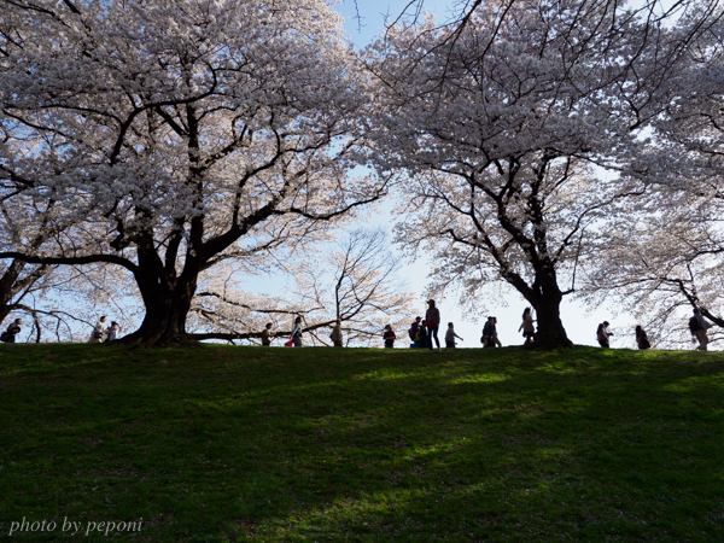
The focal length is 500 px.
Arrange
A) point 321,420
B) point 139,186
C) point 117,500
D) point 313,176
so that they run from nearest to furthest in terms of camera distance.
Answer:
point 117,500
point 321,420
point 139,186
point 313,176

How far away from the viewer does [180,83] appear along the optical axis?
14.4 meters

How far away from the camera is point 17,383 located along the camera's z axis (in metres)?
12.5

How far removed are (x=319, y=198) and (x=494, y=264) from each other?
24.4 feet

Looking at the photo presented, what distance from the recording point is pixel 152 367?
1400 centimetres

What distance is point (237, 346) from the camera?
1708cm

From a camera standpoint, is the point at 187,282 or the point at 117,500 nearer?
the point at 117,500

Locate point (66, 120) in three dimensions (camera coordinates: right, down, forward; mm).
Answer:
(-8701, -4466, 14719)

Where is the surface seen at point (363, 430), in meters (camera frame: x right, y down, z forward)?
(0.04, 3.33, 10.48)

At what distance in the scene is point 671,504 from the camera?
320 inches

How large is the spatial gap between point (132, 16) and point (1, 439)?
1143cm

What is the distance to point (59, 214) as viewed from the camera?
58.6ft

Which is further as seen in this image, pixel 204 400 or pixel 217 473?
pixel 204 400

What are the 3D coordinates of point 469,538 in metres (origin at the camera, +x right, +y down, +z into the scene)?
(1.52, 3.77, 7.04)

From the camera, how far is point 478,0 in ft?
13.8

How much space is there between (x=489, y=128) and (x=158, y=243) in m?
11.9

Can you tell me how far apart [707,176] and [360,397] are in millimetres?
14088

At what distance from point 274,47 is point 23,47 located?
6.87 metres

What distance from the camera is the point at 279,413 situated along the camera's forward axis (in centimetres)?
1125

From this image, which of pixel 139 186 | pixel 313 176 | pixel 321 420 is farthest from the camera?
pixel 313 176

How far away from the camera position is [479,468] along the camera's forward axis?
29.8 ft

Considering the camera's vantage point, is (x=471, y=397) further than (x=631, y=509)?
Yes

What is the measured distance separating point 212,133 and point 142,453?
44.6 ft
